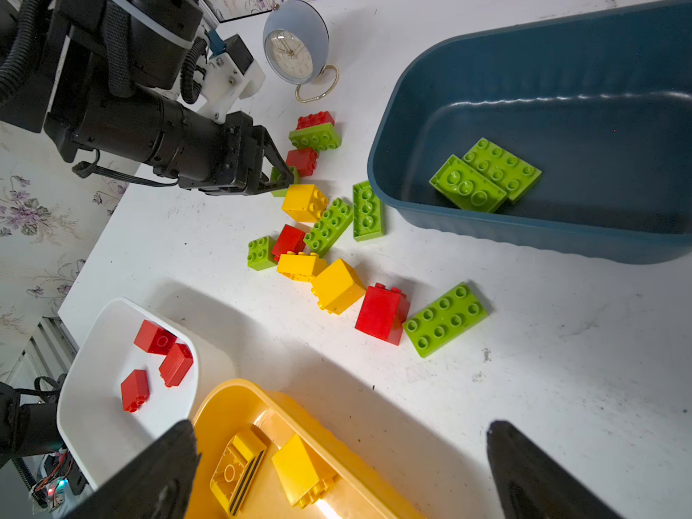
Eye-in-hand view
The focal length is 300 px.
Robot, how far forward along the approach axis is the red lego at (385, 306) from your fingertips (centimetres)? Round it. 15
how much left or right till im lined up with the white plastic tray at (106, 434)
I need it in centimetres. Round it. Use signs: + is right. -29
Would the gripper have to move left or right to meet the green brick at (456, 310)? right
What's the forward offset of the green brick at (456, 310) from the fingertips along the tool axis (centimetres)? Round it. 14
Need to know: does aligning with the orange-yellow plastic tray at (231, 410) require a leftward move of the jaws? Reply YES or NO. YES
How far is the red lego at (385, 306) laterally from where the fingertips are (centimetres)? Round it. Positive means right. 4
